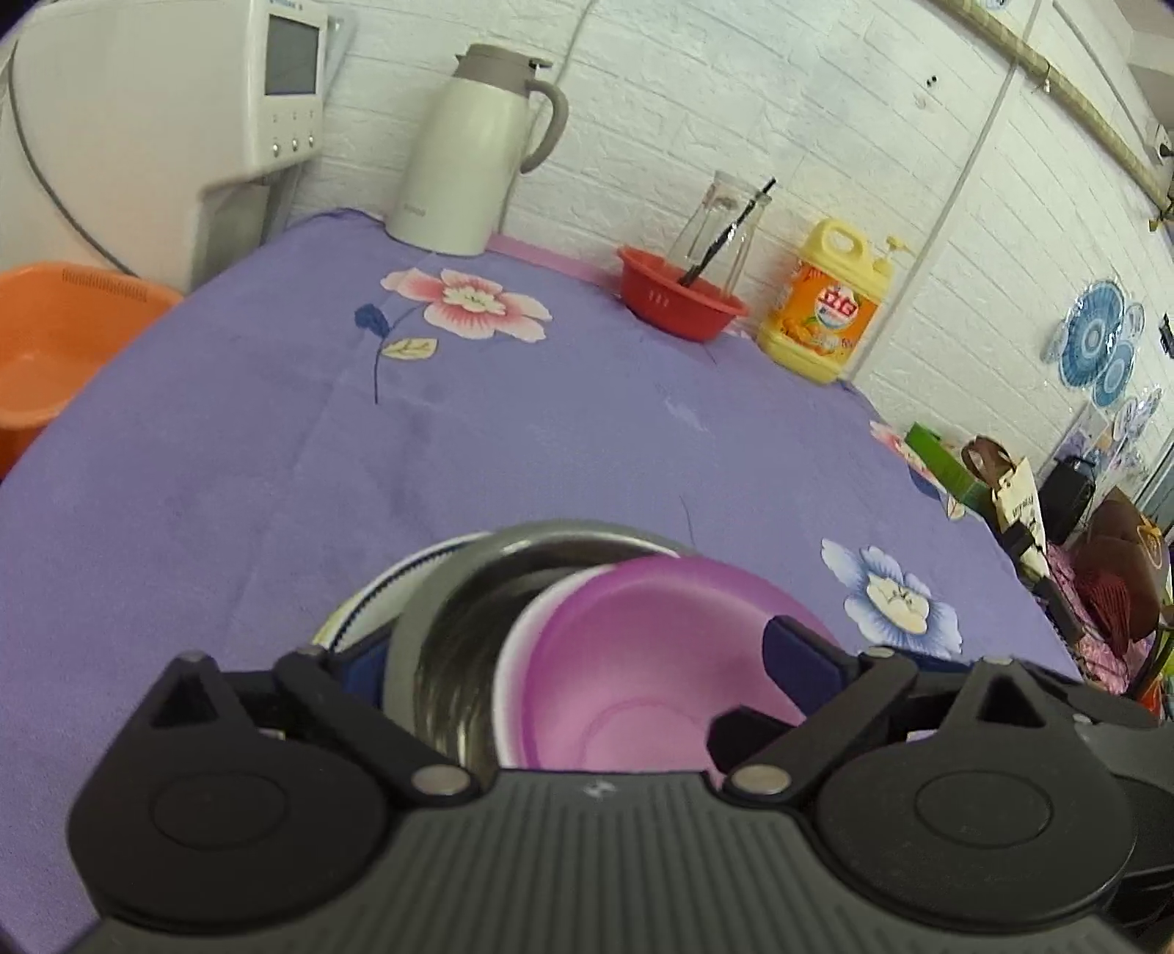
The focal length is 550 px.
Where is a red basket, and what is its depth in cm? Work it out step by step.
Position in the image: (695, 312)
Edge pixels: (622, 272), (724, 327)
Size in the image = √((724 − 622)² + (327 − 272)²) = 116 px
Physical size ≈ 14.2 cm
Distance from the camera = focal length × physical size / size in the image = 550 × 14.2 / 116 = 67.3 cm
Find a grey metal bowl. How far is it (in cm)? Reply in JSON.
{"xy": [454, 624], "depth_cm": 13.5}
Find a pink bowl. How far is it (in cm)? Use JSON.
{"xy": [654, 647], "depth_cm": 15.2}
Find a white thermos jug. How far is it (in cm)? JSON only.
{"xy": [467, 157], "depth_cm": 50.6}
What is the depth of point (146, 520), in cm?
16.2
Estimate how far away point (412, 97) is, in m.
0.55
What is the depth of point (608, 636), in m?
0.15
